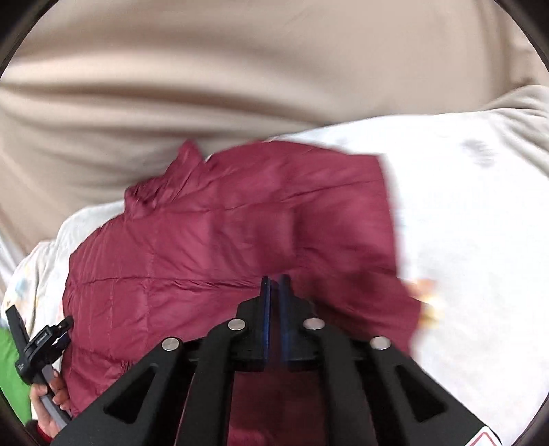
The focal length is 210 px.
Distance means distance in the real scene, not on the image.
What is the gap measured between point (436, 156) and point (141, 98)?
1.119ft

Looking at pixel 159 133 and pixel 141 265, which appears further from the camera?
pixel 159 133

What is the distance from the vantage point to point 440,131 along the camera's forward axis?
0.569ft

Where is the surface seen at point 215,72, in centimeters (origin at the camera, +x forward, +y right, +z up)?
(17.8, -6.4, 17.1)

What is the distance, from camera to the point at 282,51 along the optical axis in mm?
165

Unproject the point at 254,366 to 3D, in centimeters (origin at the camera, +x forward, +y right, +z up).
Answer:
(6.6, -0.7, -5.0)

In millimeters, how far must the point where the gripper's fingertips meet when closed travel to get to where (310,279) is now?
24

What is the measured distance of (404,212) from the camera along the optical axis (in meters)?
0.143

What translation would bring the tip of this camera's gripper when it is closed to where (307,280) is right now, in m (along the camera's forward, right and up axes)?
(0.008, 0.022, 0.003)

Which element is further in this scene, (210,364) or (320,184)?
(320,184)

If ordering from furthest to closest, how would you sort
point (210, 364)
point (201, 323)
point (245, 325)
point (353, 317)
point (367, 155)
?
point (367, 155) → point (201, 323) → point (353, 317) → point (245, 325) → point (210, 364)

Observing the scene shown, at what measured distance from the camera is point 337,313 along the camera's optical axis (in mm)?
115

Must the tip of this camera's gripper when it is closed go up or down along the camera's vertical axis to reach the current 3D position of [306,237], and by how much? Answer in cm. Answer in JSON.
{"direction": "up", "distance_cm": 3.1}

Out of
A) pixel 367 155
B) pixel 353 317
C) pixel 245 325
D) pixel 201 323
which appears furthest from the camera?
pixel 367 155

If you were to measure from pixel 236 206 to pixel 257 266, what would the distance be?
62mm

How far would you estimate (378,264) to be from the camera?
0.125 m

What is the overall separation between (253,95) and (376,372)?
0.869 ft

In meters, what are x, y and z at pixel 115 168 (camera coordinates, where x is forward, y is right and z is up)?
(0.267, -0.263, 0.102)

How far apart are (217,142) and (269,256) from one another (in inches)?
7.65

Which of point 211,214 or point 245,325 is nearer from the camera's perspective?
point 245,325

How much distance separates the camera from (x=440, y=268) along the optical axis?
11.1cm

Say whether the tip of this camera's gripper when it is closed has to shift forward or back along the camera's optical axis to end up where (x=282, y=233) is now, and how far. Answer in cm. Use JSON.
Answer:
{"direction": "forward", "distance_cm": 2.7}

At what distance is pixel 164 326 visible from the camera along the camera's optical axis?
15.4 centimetres

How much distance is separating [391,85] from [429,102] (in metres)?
0.071

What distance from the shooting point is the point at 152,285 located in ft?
0.574

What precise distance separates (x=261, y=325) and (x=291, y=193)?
12.0cm

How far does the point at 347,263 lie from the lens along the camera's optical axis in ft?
0.432
